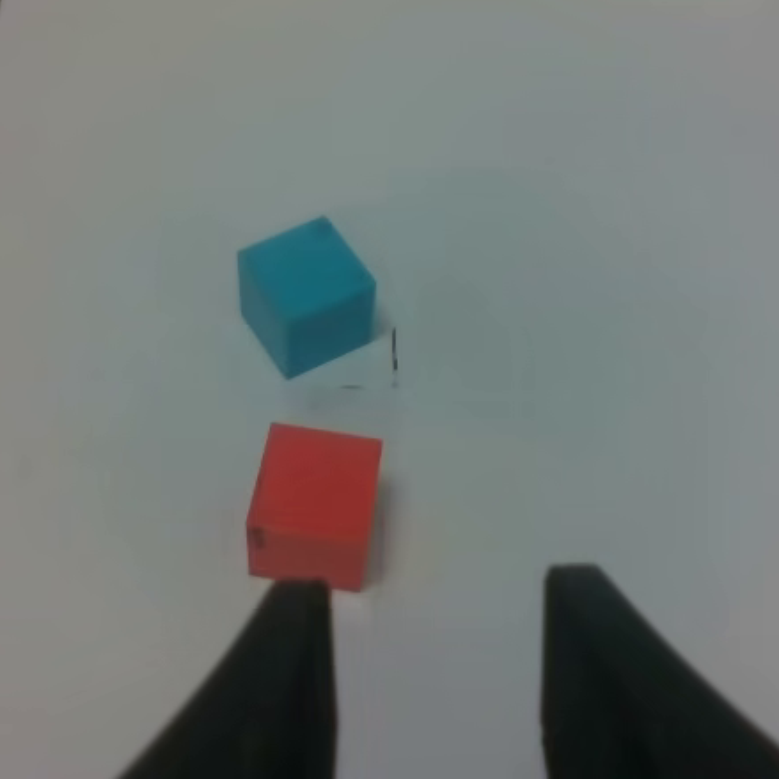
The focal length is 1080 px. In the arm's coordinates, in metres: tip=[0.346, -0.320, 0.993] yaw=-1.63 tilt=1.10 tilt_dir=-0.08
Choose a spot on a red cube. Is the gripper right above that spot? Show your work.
Red cube: pixel (314, 503)
Going straight down, the gripper lands: below the image
Gap right in the image ≈ -0.012 m
Gap up in the image ≈ 0.141 m
Image right, in the arm's axes = (cos(yaw), sin(yaw)) = (cos(-1.63), sin(-1.63)) = (-0.059, -0.998)
Image up, in the arm's axes = (-sin(yaw), cos(yaw)) = (0.998, -0.059)
Move = gap right × image right + gap up × image up = -0.012 × (-0.059, -0.998) + 0.141 × (0.998, -0.059) = (0.141, 0.004) m
Goal = tip + move = (0.346, -0.320) + (0.141, 0.004) = (0.487, -0.316) m
Length of the move = √(0.141² + 0.004²) = 0.141 m
Lined up (within 0.02 m)? 0.141 ≥ 0.02, so no
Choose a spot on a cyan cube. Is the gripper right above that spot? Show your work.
Cyan cube: pixel (304, 295)
Going straight down, the gripper lands: below the image
Gap right in the image ≈ -0.019 m
Gap up in the image ≈ 0.230 m
Image right, in the arm's axes = (cos(yaw), sin(yaw)) = (cos(-1.63), sin(-1.63)) = (-0.059, -0.998)
Image up, in the arm's axes = (-sin(yaw), cos(yaw)) = (0.998, -0.059)
Move = gap right × image right + gap up × image up = -0.019 × (-0.059, -0.998) + 0.230 × (0.998, -0.059) = (0.231, 0.005) m
Goal = tip + move = (0.346, -0.320) + (0.231, 0.005) = (0.577, -0.315) m
Length of the move = √(0.231² + 0.005²) = 0.231 m
Lined up (within 0.02 m)? 0.231 ≥ 0.02, so no
